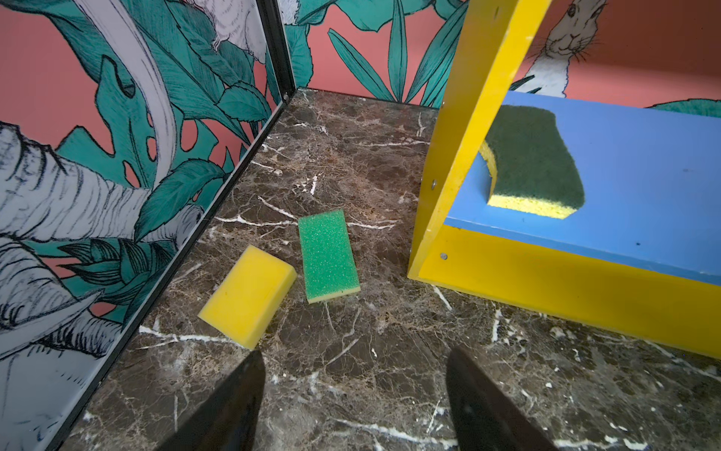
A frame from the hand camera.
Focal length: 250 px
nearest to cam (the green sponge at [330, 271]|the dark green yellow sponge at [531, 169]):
The dark green yellow sponge
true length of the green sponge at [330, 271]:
115 mm
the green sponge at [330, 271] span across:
66 mm
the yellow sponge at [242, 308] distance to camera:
297 mm
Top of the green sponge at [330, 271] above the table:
22 mm
